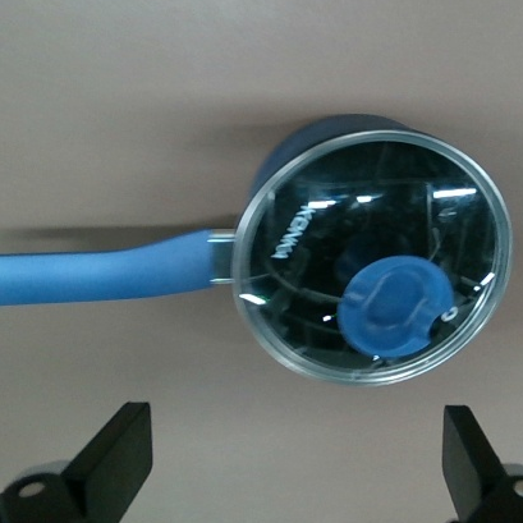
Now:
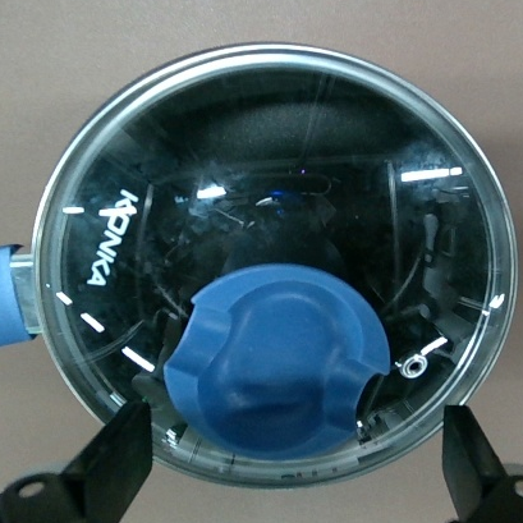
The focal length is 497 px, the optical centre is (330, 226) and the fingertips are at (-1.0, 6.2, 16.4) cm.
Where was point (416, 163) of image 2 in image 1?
[447, 187]
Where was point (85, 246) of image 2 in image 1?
[271, 235]
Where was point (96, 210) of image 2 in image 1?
[281, 214]
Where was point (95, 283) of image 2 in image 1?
[278, 256]
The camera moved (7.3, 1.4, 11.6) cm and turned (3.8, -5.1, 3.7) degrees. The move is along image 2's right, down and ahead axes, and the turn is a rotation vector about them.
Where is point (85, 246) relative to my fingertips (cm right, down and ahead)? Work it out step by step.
In image 1: (271, 235)
Lens distortion: small
Without the rotation = (271, 235) rotated by (-3.8, 5.1, -3.7) degrees = (317, 270)
Parallax in x = 317 - 85 = 232 px
Pixels from centre = 317 - 330 = -13 px
Depth = (focal length * move right - pixels from centre * move ahead) / parallax = (497 * 7.3 - (-13) * 11.6) / 232 = (3628.1 - (-150.8)) / 232 = 3778.9 / 232 = 16.3 cm
Right of the camera = (x - centre x) * depth / focal length = (85 - 330) * 16.3 / 497 = -8.0 cm
Down from the camera = (y - centre y) * depth / focal length = (246 - 226) * 16.3 / 497 = 0.7 cm
From the fingertips = (right, down, depth) - fingertips = (-8.0, 0.7, 16.3) - (-1.0, 6.2, 16.4) = (-7.0, -5.5, -0.1) cm
Between the fingers? no
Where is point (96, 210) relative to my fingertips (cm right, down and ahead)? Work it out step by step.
In image 1: (281, 214)
Lens distortion: small
Without the rotation = (281, 214) rotated by (-3.8, 5.1, -3.7) degrees = (326, 249)
Parallax in x = 326 - 96 = 230 px
Pixels from centre = 326 - 330 = -4 px
Depth = (focal length * move right - pixels from centre * move ahead) / parallax = (497 * 7.3 - (-4) * 11.6) / 230 = (3628.1 - (-46.4)) / 230 = 3674.5 / 230 = 16.0 cm
Right of the camera = (x - centre x) * depth / focal length = (96 - 330) * 16.0 / 497 = -7.5 cm
Down from the camera = (y - centre y) * depth / focal length = (210 - 226) * 16.0 / 497 = -0.5 cm
From the fingertips = (right, down, depth) - fingertips = (-7.5, -0.5, 16.0) - (-1.0, 6.2, 16.4) = (-6.5, -6.7, -0.4) cm
Between the fingers? no
